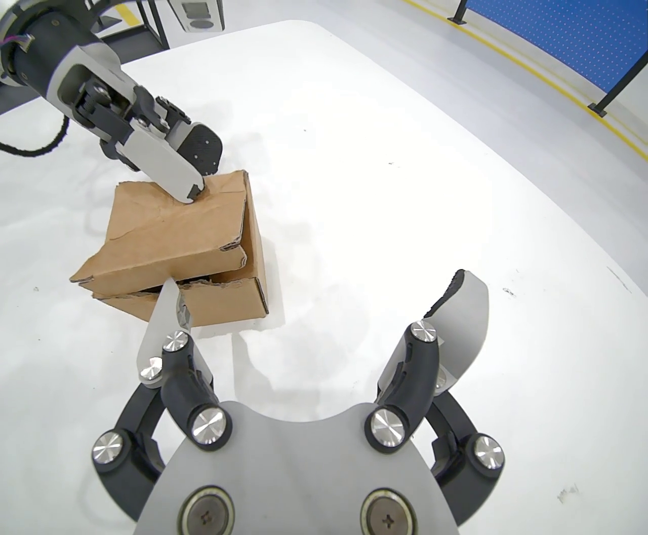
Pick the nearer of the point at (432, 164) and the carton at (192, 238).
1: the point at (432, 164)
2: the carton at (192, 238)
2
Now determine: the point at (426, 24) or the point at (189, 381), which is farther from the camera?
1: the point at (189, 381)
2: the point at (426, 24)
2
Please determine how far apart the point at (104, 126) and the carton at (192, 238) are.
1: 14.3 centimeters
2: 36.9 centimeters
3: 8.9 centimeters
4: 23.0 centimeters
3
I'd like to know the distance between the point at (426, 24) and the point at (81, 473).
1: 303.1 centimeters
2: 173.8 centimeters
1
